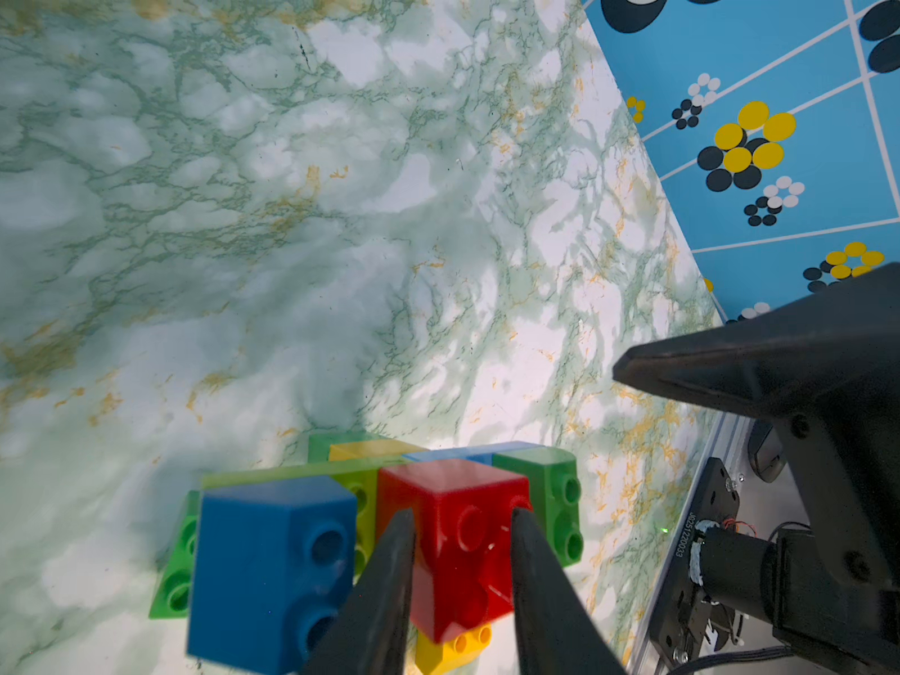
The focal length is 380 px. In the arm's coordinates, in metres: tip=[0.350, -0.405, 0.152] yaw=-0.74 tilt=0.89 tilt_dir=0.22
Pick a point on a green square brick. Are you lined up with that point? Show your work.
Green square brick: pixel (364, 481)
Going straight down, the gripper lands at: (454, 531)
Gap right in the picture ~ -0.013 m
Gap up in the picture ~ 0.008 m
Picture right, in the arm's axes = (cos(yaw), sin(yaw)) = (cos(-0.74), sin(-0.74)) = (0.738, -0.674)
Picture up, in the arm's axes = (-sin(yaw), cos(yaw)) = (0.674, 0.738)
Move = gap right * picture right + gap up * picture up = -0.013 * (0.738, -0.674) + 0.008 * (0.674, 0.738) = (-0.004, 0.015) m
New position = tip + move = (0.350, -0.405) + (-0.004, 0.015) = (0.346, -0.390) m
Length of the move = sqrt((-0.004)**2 + 0.015**2) = 0.016 m
Lined up (within 0.02 m)? 0.016 < 0.02, so yes
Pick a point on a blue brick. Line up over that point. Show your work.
Blue brick: pixel (274, 566)
Going straight down, the gripper lands at: (454, 531)
Gap right in the picture ~ -0.040 m
Gap up in the picture ~ -0.002 m
Picture right, in the arm's axes = (cos(yaw), sin(yaw)) = (cos(-0.74), sin(-0.74)) = (0.738, -0.674)
Picture up, in the arm's axes = (-sin(yaw), cos(yaw)) = (0.674, 0.738)
Move = gap right * picture right + gap up * picture up = -0.040 * (0.738, -0.674) + (-0.002) * (0.674, 0.738) = (-0.031, 0.025) m
New position = tip + move = (0.350, -0.405) + (-0.031, 0.025) = (0.319, -0.380) m
Length of the move = sqrt((-0.031)**2 + 0.025**2) = 0.040 m
Lined up before the move (within 0.02 m)? 0.040 >= 0.02, so no
